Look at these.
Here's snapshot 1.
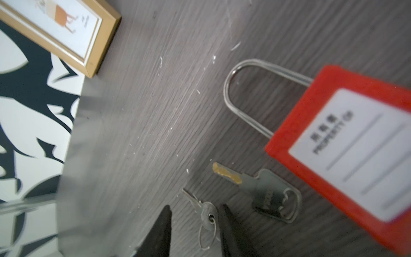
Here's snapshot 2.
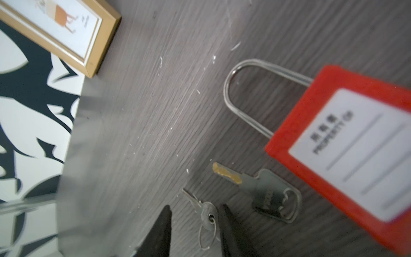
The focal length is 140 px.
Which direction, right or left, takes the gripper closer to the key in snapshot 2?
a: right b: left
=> a
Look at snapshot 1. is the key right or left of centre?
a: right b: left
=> a
